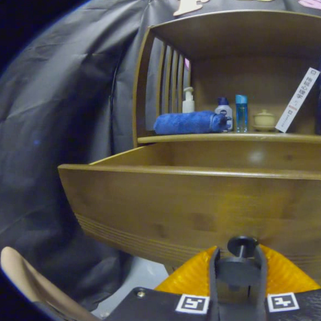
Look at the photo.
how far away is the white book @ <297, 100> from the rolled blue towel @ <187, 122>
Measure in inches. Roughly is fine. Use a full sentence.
Measured point to point, the rolled blue towel @ <187, 122> and the white book @ <297, 100> are 12 in apart.
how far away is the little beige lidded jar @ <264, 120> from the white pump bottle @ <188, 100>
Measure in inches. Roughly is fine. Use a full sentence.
Measured point to point, the white pump bottle @ <188, 100> and the little beige lidded jar @ <264, 120> are 11 in apart.
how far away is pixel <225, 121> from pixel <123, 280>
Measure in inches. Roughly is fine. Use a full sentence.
Measured point to point, pixel <123, 280> and pixel <225, 121> are 37 in apart.
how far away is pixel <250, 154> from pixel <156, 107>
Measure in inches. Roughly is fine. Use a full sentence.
Measured point to point, pixel <156, 107> and pixel <250, 154> are 12 in apart.
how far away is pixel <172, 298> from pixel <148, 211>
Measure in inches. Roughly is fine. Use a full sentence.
Measured point to point, pixel <148, 211> and pixel <172, 298> are 4 in apart.
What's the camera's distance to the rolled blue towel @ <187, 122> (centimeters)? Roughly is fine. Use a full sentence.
In this image, the depth of the rolled blue towel @ <187, 122> is roughly 41 cm.
